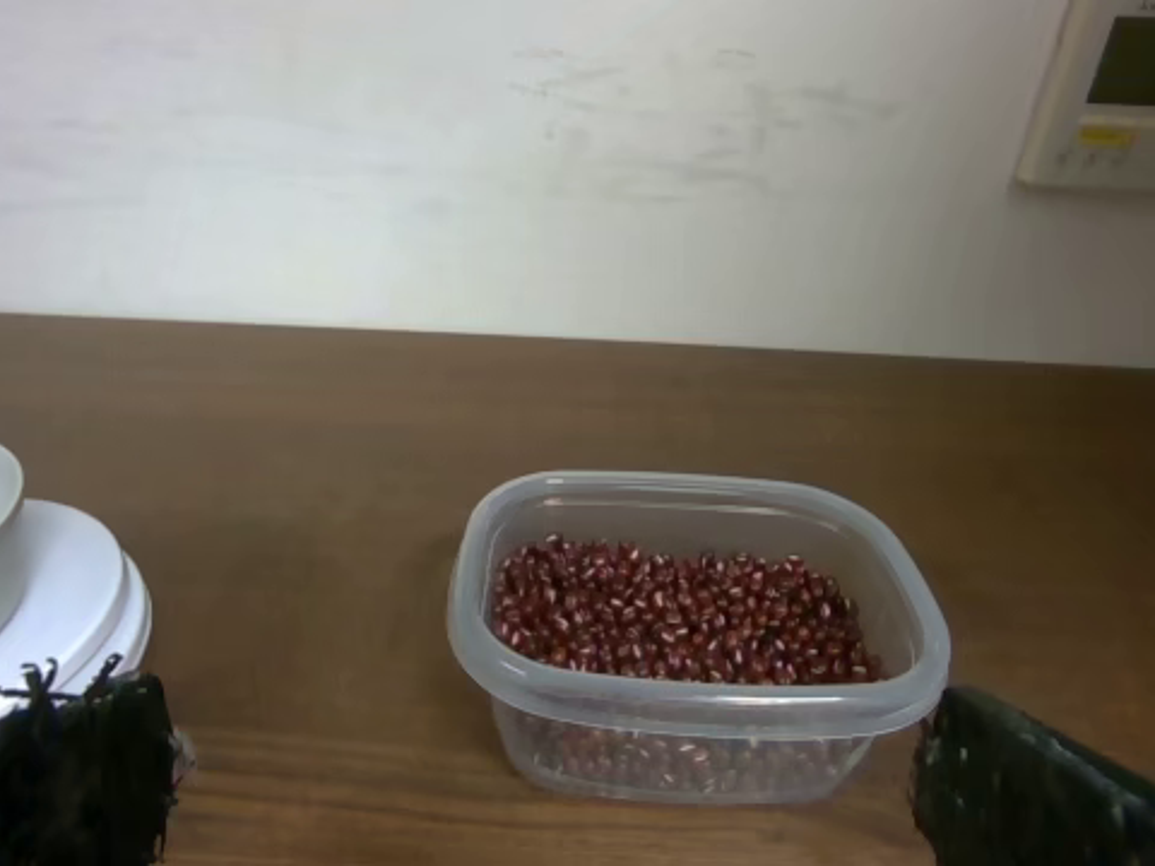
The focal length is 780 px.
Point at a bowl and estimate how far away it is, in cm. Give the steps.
Location: (624, 737)
Edges: (449, 627), (949, 652)
Apparent size = sqrt((949 - 449)**2 + (652 - 627)**2) = 501 px
True size ~ 15.4 cm
Depth = focal length * true size / apparent size = 780 * 15.4 / 501 = 24.0 cm
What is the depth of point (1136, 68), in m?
0.510
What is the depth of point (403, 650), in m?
0.329
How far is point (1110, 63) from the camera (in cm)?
50.8
